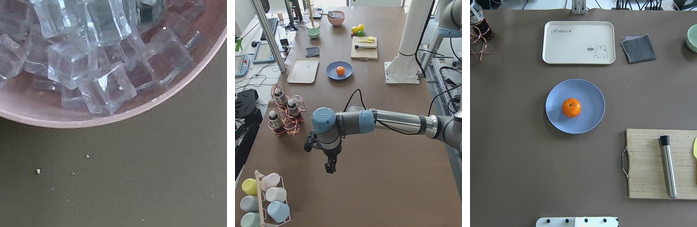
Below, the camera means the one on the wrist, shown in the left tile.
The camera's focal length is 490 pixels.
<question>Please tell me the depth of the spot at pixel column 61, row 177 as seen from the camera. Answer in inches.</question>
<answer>It's about 14.1 in away.</answer>
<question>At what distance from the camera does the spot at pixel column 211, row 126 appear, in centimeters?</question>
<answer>I'd estimate 35.3 cm.</answer>
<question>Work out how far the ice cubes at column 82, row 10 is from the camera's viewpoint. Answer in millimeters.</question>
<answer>274 mm, roughly.</answer>
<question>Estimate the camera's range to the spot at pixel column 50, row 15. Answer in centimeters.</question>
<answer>About 27.9 cm from the camera.</answer>
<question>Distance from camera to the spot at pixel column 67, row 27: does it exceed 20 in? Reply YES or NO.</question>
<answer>NO</answer>
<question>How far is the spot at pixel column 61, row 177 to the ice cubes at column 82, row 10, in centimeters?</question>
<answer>Looks like 13.4 cm.</answer>
